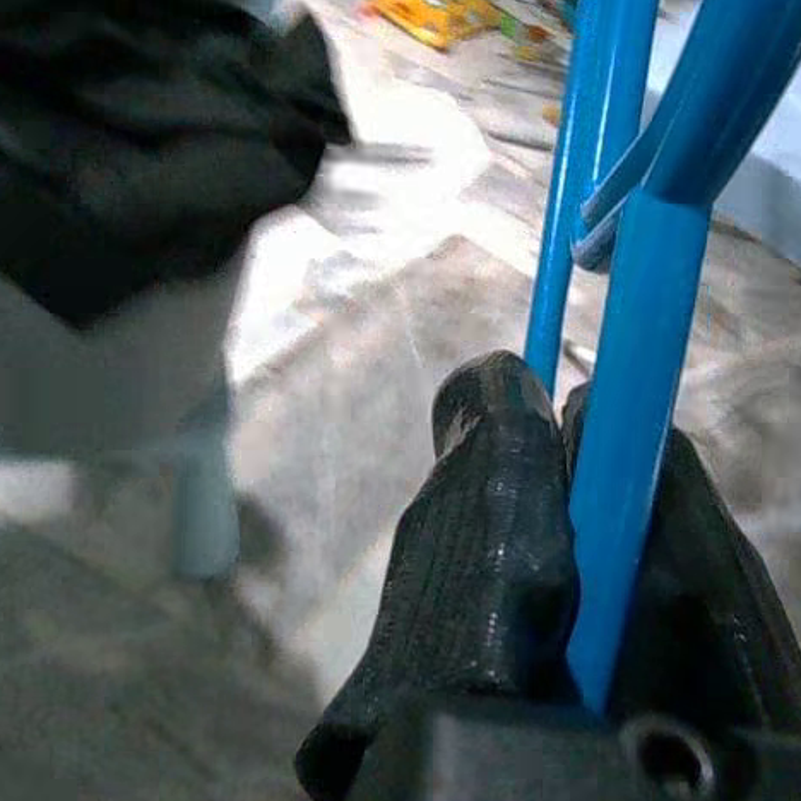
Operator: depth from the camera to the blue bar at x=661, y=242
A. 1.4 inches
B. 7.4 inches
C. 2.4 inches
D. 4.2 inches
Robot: C
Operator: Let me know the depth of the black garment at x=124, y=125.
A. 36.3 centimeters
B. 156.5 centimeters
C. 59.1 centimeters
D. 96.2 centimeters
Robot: A
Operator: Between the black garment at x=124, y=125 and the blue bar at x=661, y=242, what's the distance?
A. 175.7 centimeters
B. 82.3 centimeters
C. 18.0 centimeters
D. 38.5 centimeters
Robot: D
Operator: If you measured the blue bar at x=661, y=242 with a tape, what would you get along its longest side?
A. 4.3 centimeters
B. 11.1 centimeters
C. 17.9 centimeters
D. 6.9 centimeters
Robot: A
